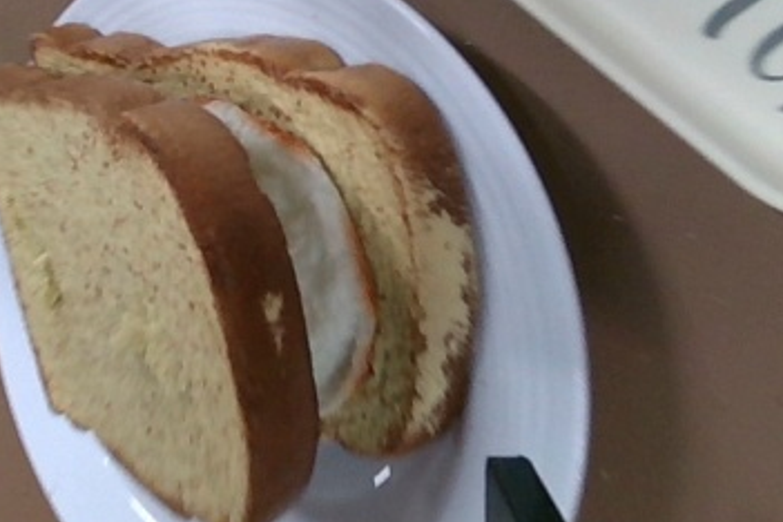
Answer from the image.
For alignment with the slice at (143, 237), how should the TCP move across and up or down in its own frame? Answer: 2.1 centimetres left; 3.9 centimetres up
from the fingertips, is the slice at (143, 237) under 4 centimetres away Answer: no
